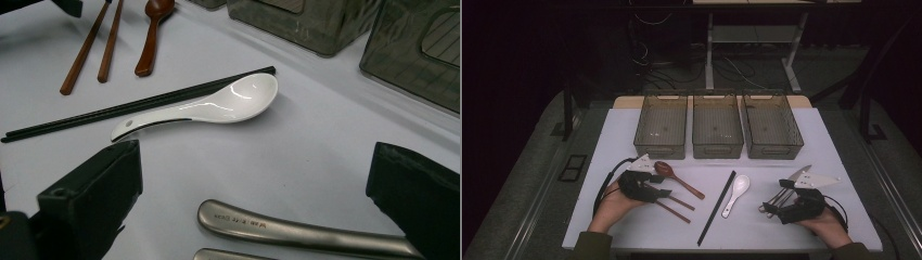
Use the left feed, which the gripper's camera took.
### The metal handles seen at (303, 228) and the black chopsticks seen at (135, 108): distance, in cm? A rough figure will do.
16

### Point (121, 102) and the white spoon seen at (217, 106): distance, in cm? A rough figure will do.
10

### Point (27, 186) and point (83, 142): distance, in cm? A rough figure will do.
5

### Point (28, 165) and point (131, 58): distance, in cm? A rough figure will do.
14

